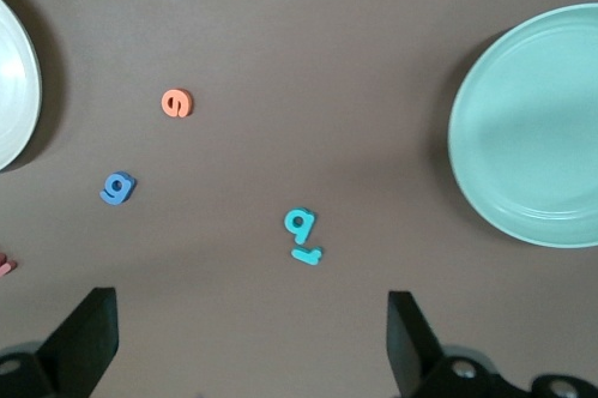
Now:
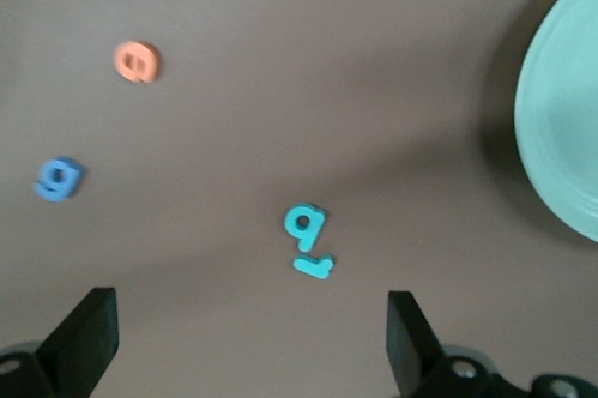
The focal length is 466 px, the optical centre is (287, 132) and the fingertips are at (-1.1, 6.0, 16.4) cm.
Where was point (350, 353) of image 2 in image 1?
[335, 325]
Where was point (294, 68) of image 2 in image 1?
[291, 106]
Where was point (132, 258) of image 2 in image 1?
[170, 249]
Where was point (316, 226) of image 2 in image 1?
[308, 224]
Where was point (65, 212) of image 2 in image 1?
[121, 213]
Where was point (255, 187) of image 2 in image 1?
[263, 195]
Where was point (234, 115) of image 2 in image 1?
[247, 141]
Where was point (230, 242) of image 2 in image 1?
[243, 237]
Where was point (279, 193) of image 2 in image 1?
[281, 199]
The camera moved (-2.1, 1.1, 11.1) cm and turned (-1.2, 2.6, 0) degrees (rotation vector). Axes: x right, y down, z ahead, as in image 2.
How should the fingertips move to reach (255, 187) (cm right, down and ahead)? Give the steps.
In image 1: (263, 195)
Lens distortion: small, but the parallax is too slight for a reliable depth
Depth by eye ≈ 32.5 cm
Right of the camera = (x - centre x) · depth / focal length = (255 - 287) · 32.5 / 466 = -2.2 cm
Down from the camera = (y - centre y) · depth / focal length = (187 - 132) · 32.5 / 466 = 3.8 cm
From the fingertips = (right, down, depth) - fingertips = (-2.2, 3.8, 32.5) - (-1.1, 6.0, 16.4) = (-1.1, -2.2, 16.1) cm
Is that point where the fingertips would close? no
